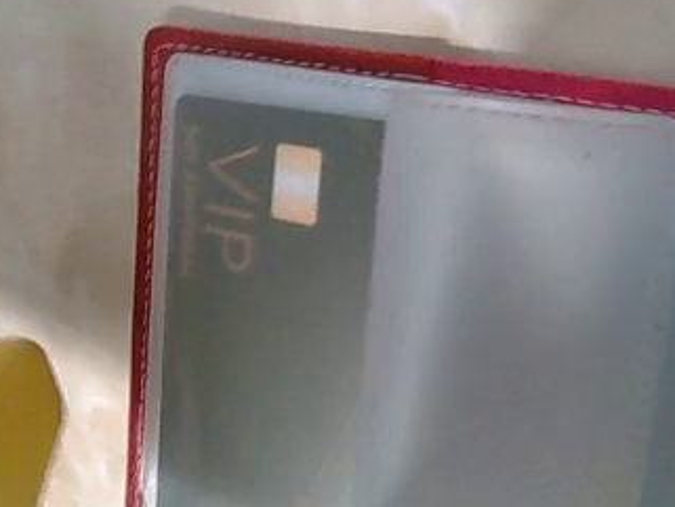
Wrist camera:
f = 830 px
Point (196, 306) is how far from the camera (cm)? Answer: 15.2 cm
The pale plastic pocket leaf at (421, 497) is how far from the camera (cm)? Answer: 11.4 cm
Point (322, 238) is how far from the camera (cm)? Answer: 12.9 cm
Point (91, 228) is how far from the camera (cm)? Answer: 17.4 cm
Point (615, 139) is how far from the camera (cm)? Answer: 9.5 cm
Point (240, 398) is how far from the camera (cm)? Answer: 14.7 cm
